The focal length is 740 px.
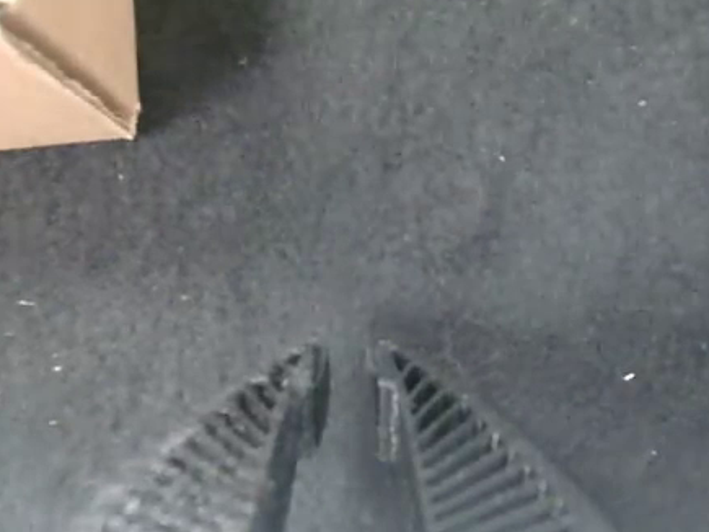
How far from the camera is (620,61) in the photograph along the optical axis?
0.472ft

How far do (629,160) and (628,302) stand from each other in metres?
0.03

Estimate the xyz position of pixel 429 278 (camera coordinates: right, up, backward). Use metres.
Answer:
(0.015, -0.002, -0.144)

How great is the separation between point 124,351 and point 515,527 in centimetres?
8.8

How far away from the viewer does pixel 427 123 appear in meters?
0.15

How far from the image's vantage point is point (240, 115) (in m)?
0.15

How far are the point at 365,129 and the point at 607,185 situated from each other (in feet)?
0.16

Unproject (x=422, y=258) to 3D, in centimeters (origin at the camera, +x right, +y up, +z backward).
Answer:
(1.3, 0.1, -14.4)

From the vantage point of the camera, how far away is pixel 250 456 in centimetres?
9.9

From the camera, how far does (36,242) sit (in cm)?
14.9

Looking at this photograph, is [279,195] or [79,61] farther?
[279,195]

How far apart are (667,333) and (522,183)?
0.04 m

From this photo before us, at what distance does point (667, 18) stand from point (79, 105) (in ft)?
0.37

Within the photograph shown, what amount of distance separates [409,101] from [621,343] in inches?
2.47

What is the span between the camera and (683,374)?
0.456ft

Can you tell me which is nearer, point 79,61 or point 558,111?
point 79,61

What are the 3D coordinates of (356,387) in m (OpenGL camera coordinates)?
(0.000, -0.023, -0.143)

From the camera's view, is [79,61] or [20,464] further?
[20,464]

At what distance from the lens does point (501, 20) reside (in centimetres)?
14.6

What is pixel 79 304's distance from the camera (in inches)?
5.81

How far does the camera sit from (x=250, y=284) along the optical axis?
14.6 cm
